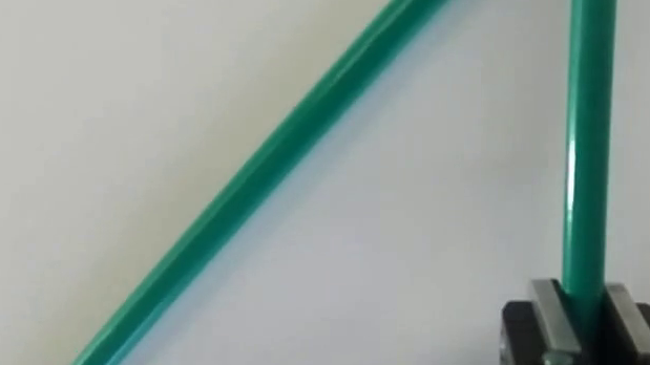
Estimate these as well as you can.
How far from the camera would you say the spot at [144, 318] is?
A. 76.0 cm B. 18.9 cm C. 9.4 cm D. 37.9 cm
B.
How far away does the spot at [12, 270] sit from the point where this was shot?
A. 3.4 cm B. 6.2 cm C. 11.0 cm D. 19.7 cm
D.
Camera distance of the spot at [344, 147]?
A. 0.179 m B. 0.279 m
A.
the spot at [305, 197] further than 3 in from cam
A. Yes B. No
A.
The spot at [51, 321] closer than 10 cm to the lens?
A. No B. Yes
A.
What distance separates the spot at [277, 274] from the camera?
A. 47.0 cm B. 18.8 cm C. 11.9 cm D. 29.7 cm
B.
